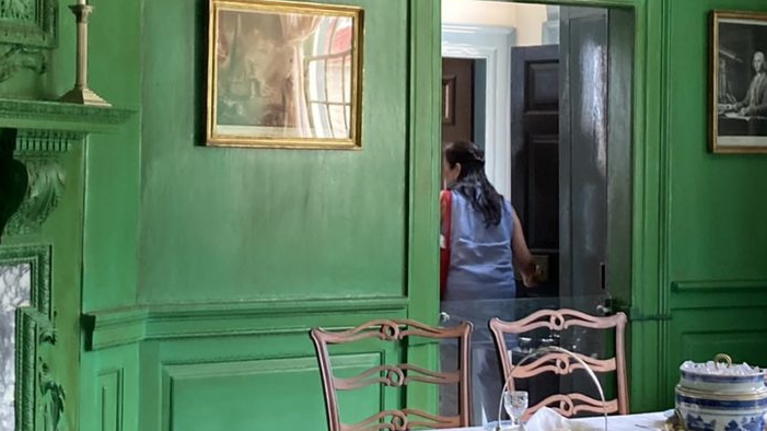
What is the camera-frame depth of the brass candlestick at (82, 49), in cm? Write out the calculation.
Edge pixels: (75, 3), (97, 107)
Actual size across the line of sight ≈ 32.0 cm
Size in the image = √((97 − 75)² + (107 − 3)²) = 106 px
Focal length ≈ 1550 px
Distance from the camera = focal length × actual size ÷ size in the image = 1550 × 32.0 ÷ 106 = 467.9 cm
